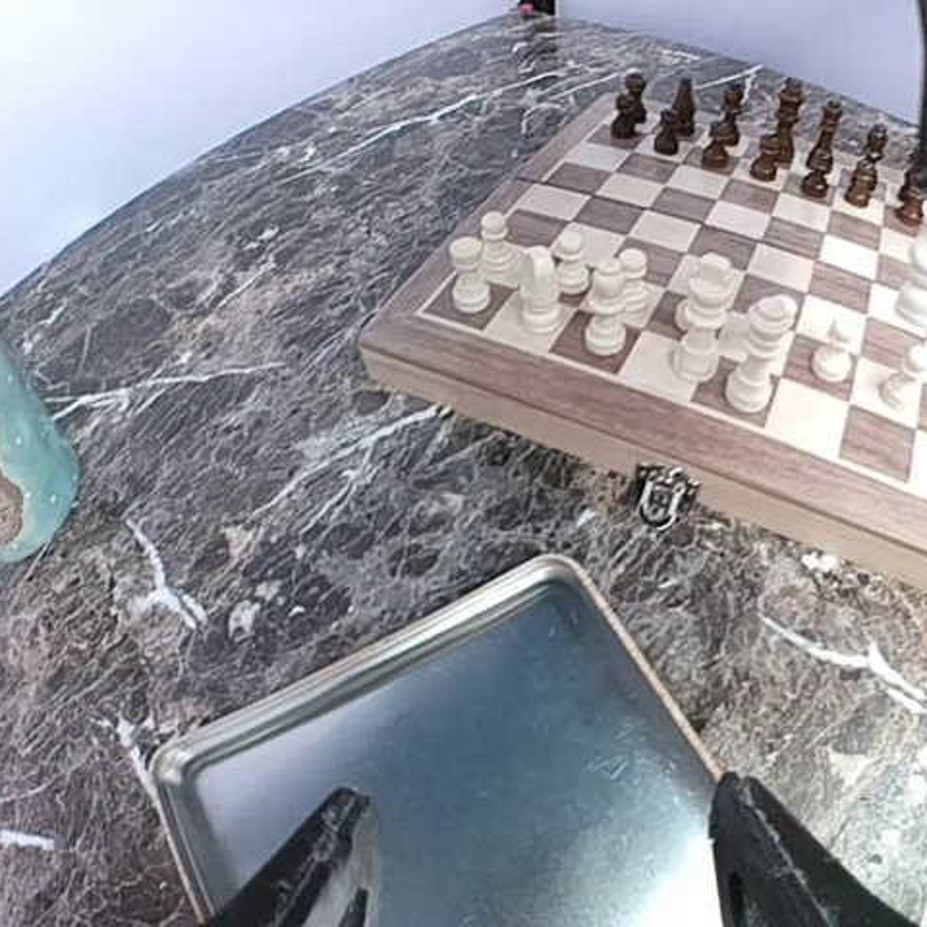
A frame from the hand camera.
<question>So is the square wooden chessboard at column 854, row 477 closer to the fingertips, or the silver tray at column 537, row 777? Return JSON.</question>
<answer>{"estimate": "silver tray"}</answer>
